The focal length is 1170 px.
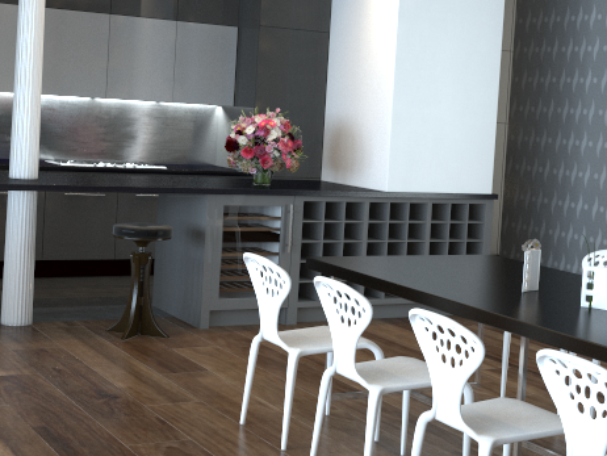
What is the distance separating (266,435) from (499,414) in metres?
1.50

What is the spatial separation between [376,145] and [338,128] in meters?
0.59

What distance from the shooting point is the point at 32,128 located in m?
7.49

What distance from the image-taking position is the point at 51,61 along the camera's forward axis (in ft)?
32.1

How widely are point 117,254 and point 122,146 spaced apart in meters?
1.19

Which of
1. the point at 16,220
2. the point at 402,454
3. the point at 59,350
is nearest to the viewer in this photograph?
the point at 402,454

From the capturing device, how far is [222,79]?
34.4 ft

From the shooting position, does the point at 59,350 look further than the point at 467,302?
Yes

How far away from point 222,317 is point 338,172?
5.32 feet

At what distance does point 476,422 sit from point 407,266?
1861 millimetres

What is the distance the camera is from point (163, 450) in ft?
16.7

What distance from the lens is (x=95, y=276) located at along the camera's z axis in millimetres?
9797

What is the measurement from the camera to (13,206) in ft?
24.7

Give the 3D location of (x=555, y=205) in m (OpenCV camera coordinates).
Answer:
(2.06, -0.18, 9.42)

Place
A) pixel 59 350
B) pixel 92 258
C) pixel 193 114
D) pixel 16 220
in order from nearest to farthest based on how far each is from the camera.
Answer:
pixel 59 350 → pixel 16 220 → pixel 92 258 → pixel 193 114

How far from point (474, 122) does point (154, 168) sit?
286 centimetres

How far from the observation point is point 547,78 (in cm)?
950

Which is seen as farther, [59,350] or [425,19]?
[425,19]

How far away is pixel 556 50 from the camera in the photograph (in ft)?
30.8

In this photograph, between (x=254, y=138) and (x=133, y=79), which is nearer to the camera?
(x=254, y=138)

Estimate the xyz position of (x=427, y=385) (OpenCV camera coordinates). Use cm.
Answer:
(49, 63, 464)

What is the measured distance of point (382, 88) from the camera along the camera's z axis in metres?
8.33

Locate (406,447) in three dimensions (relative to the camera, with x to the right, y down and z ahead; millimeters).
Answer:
(468, 988, 5294)
